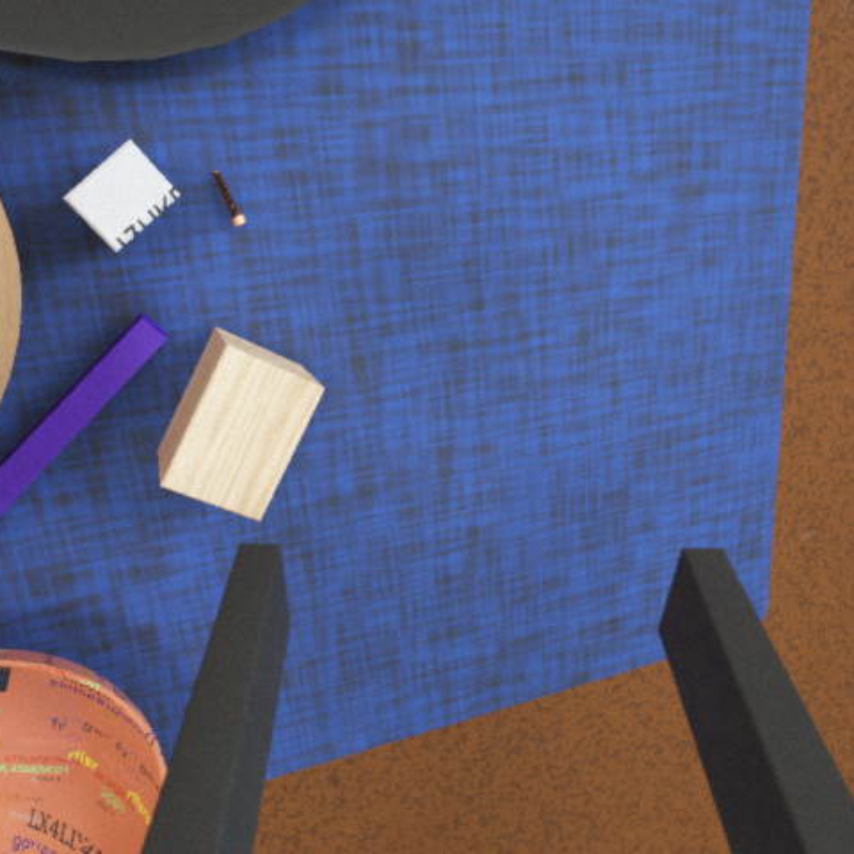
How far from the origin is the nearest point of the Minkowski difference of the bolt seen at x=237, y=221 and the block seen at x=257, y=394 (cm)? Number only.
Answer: 3.1
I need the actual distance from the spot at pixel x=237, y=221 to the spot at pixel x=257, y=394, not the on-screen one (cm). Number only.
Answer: 5.6
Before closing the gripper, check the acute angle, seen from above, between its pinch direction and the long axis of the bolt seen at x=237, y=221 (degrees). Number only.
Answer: 67
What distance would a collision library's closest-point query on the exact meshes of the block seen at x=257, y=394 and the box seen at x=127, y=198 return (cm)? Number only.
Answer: 3.6
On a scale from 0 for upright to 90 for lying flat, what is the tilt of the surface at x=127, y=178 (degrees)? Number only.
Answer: 90
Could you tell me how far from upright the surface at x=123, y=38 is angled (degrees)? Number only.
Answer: 64
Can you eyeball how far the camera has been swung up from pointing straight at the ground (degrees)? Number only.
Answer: 26
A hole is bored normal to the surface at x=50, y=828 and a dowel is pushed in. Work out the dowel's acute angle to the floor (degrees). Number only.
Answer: 44
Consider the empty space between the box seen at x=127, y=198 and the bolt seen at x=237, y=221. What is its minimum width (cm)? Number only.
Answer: 1.3
